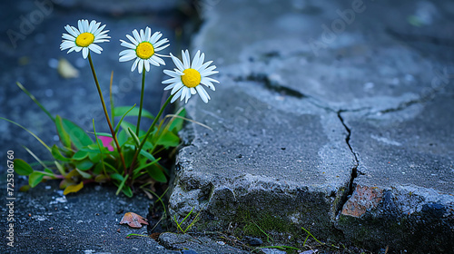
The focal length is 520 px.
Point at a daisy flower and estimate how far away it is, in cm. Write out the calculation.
Position in the image: (191, 77)
Endpoints: (171, 92), (212, 61)
Span in pixels = sqrt((212 - 171)^2 + (92 - 61)^2) = 51 px
True span: about 2.8 cm
Distance = focal length * true span / span in pixels = 520 * 2.8 / 51 = 28.5 cm
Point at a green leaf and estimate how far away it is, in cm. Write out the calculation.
Position in the image: (132, 112)
Endpoints: (114, 110), (153, 116)
Span in pixels = sqrt((153 - 114)^2 + (116 - 110)^2) = 39 px
True span: about 2.6 cm
Distance = focal length * true span / span in pixels = 520 * 2.6 / 39 = 34.7 cm
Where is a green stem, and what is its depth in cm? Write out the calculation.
Position in the image: (105, 112)
Endpoints: (88, 53), (125, 170)
Span in pixels = sqrt((125 - 88)^2 + (170 - 53)^2) = 123 px
True span: about 7.2 cm
Distance = focal length * true span / span in pixels = 520 * 7.2 / 123 = 30.4 cm
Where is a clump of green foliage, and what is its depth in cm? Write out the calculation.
Position in the image: (99, 157)
Endpoints: (15, 162), (179, 142)
Span in pixels = sqrt((179 - 15)^2 + (162 - 142)^2) = 165 px
True span: about 10.8 cm
Distance = focal length * true span / span in pixels = 520 * 10.8 / 165 = 34.0 cm
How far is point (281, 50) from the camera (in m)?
0.456
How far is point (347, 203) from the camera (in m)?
0.304
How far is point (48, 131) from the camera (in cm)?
41.4
